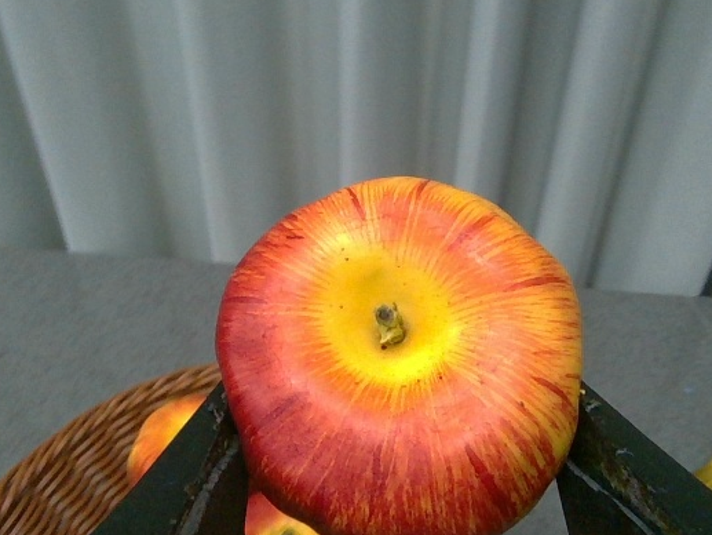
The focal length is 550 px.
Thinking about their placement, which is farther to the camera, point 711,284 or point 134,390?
point 711,284

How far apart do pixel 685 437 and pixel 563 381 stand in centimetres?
37.8

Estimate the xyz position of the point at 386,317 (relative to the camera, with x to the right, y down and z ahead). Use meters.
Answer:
(0.005, 0.008, 0.089)

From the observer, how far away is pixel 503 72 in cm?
44.5

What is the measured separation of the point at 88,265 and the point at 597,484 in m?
0.581

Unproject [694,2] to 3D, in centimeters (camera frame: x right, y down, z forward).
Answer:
(25.7, -20.1, 42.2)

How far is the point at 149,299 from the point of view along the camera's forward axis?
0.516 m

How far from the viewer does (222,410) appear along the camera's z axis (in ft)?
0.281

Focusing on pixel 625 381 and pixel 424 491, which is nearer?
pixel 424 491

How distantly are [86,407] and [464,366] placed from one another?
1.282 feet

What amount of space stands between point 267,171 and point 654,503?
498 millimetres

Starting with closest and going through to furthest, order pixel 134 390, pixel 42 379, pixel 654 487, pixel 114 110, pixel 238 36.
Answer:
pixel 654 487, pixel 134 390, pixel 42 379, pixel 238 36, pixel 114 110

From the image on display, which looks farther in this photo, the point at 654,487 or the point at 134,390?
the point at 134,390

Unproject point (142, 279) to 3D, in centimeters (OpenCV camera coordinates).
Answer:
(-21.5, 1.2, 54.6)

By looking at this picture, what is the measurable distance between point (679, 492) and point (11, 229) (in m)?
0.684

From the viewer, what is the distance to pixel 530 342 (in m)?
0.082

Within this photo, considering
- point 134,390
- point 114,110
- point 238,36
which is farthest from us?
point 114,110

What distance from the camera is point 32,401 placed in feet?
1.315

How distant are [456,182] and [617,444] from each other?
0.445 meters

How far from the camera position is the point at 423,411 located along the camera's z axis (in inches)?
3.10

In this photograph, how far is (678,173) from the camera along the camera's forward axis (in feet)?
1.586

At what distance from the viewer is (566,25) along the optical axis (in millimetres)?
444

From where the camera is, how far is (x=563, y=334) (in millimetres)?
84
